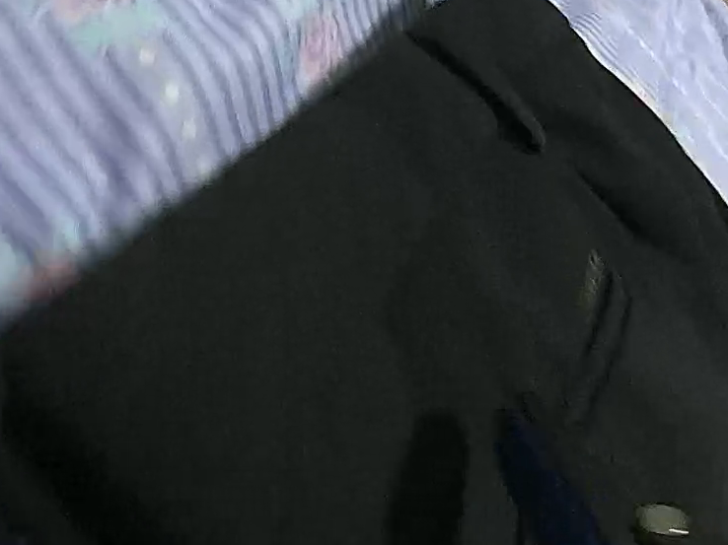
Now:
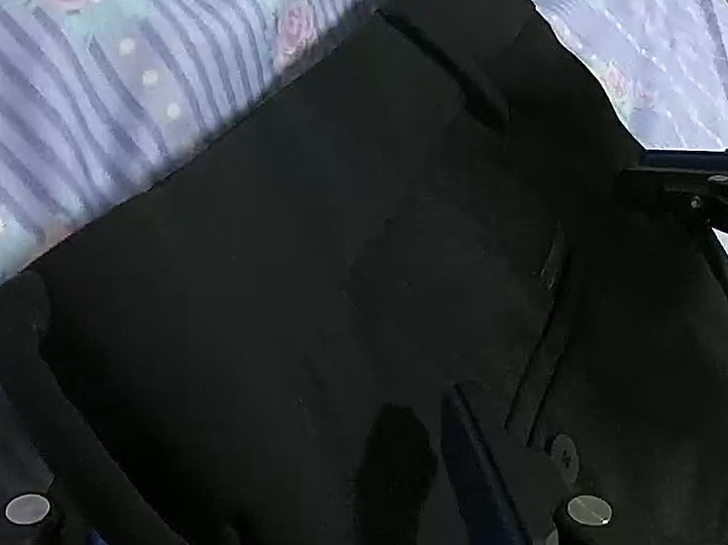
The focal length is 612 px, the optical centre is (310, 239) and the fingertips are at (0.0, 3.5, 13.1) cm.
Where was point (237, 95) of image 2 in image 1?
[258, 114]
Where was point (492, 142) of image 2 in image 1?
[526, 166]
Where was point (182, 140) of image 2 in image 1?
[198, 162]
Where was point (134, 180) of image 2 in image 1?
[145, 206]
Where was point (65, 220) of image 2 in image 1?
[70, 245]
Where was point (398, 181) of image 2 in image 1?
[429, 204]
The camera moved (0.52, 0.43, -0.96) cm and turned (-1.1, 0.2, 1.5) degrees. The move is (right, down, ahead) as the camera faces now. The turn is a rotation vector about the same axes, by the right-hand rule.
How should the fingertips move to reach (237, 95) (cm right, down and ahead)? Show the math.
Same point in image 1: (258, 114)
Lens distortion: small
With the camera's turn undone = (258, 114) rotated by (1.1, -0.2, -1.5) degrees = (252, 103)
Parallax in x = 252 - 237 = 15 px
Pixels from centre = 252 - 310 = -58 px
Depth = (focal length * move right - pixels from centre * move ahead) / parallax = (612 * 0.52 - (-58) * (-0.96)) / 15 = (318.24 - 55.68) / 15 = 262.56 / 15 = 17.5 cm
Right of the camera = (x - centre x) * depth / focal length = (237 - 310) * 17.5 / 612 = -2.1 cm
Down from the camera = (y - centre y) * depth / focal length = (95 - 239) * 17.5 / 612 = -4.1 cm
From the fingertips = (right, down, depth) - fingertips = (-2.1, -4.1, 17.5) - (0.0, 3.5, 13.1) = (-2.1, -7.6, 4.4) cm
Would the fingertips close on that exact spot? no
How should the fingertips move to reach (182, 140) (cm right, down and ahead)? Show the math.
Same point in image 1: (198, 162)
Lens distortion: too large to triangulate
Depth ≈ 15.2 cm
Right of the camera = (x - centre x) * depth / focal length = (182 - 310) * 15.2 / 612 = -3.2 cm
Down from the camera = (y - centre y) * depth / focal length = (140 - 239) * 15.2 / 612 = -2.5 cm
From the fingertips = (right, down, depth) - fingertips = (-3.2, -2.5, 15.2) - (0.0, 3.5, 13.1) = (-3.2, -6.0, 2.1) cm
Would the fingertips close on that exact spot? no
